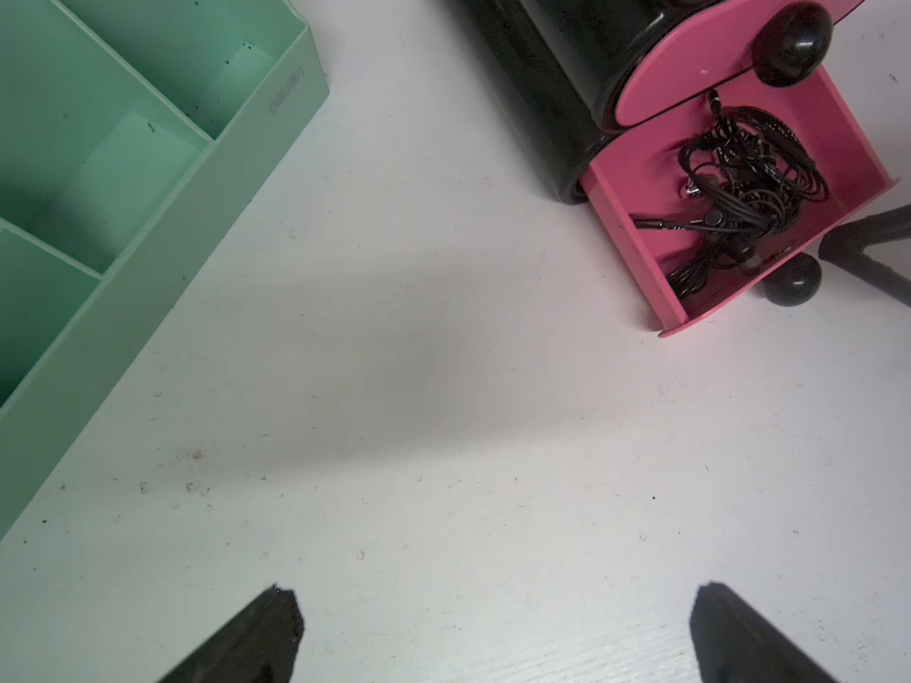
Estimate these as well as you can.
The camera is separated from the mint green file organizer at (104, 122) by 21.3 centimeters.
The camera is separated from the pink plastic drawer at (632, 180) by 26.9 centimeters.
Laterally, the mint green file organizer at (104, 122) lies away from the gripper tips by 20.0 centimeters to the left.
Compared with the jaws, the pink plastic drawer at (632, 180) is off to the right.
Looking through the wrist camera, the vertical separation between the gripper's forward line and the mint green file organizer at (104, 122) is 9.7 centimeters up.
